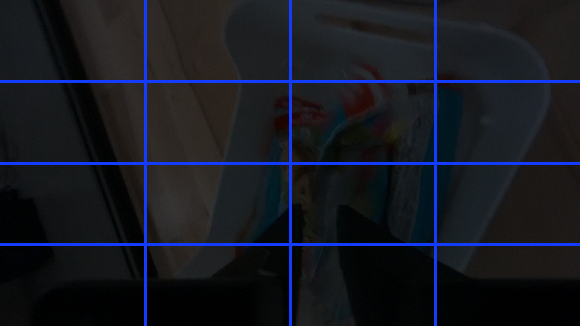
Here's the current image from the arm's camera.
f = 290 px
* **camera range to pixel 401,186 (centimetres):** 17.2
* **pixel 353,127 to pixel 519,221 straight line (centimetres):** 11.0
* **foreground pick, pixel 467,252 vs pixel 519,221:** pixel 467,252
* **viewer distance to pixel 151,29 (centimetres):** 27.6
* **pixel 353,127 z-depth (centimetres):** 17.1
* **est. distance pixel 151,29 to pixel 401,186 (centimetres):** 26.4
